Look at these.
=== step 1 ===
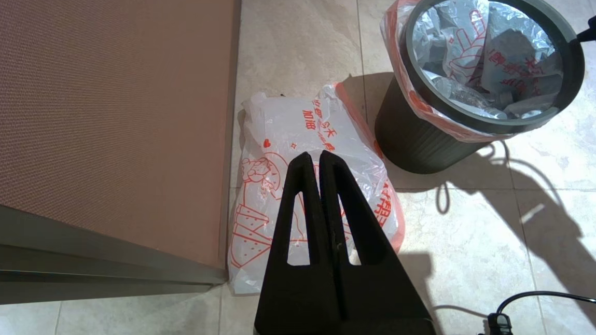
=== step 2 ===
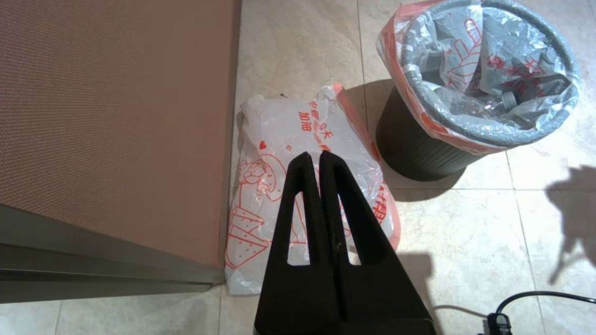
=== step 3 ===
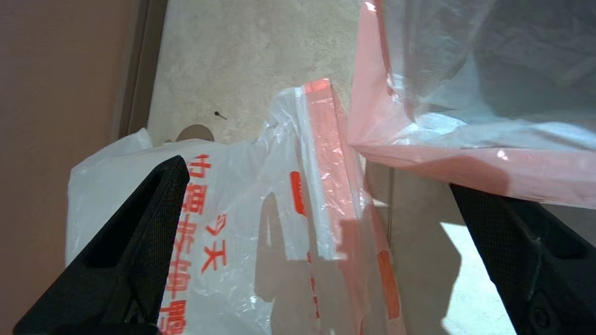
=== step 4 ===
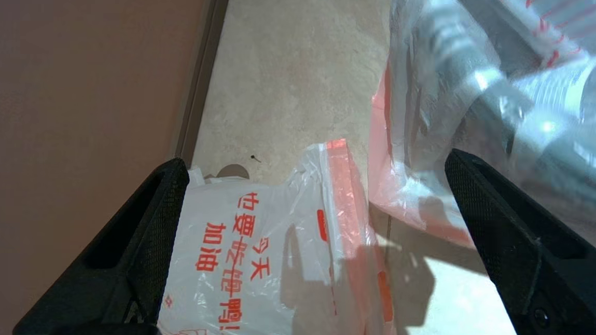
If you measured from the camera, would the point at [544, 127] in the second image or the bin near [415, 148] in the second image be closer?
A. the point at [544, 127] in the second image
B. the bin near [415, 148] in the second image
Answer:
A. the point at [544, 127] in the second image
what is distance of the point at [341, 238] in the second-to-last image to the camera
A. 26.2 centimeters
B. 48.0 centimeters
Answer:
A. 26.2 centimeters
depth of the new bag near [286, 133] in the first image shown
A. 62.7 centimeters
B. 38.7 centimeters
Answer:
A. 62.7 centimeters
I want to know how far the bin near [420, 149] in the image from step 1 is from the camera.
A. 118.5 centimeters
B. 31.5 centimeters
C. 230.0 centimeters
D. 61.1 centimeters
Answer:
D. 61.1 centimeters
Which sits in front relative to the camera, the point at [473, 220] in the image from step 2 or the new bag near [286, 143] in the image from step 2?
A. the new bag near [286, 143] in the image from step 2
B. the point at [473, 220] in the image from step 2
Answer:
A. the new bag near [286, 143] in the image from step 2
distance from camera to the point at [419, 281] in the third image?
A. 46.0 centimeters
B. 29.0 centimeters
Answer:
B. 29.0 centimeters
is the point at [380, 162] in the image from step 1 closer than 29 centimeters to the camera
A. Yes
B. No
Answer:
B. No
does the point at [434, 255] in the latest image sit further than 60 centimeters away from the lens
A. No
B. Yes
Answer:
A. No
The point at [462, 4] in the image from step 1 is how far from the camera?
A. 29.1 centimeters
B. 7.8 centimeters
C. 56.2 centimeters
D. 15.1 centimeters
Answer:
C. 56.2 centimeters
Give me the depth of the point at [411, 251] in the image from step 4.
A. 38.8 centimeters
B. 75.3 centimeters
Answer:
A. 38.8 centimeters
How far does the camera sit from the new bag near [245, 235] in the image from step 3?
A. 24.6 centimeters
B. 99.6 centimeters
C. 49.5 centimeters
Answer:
A. 24.6 centimeters
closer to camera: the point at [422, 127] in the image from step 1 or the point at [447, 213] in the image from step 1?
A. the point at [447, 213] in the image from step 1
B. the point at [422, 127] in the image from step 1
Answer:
B. the point at [422, 127] in the image from step 1
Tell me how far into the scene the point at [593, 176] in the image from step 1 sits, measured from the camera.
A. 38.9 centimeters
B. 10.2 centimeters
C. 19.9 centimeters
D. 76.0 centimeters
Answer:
D. 76.0 centimeters
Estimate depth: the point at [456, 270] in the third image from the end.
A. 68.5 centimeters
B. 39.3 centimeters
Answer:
A. 68.5 centimeters
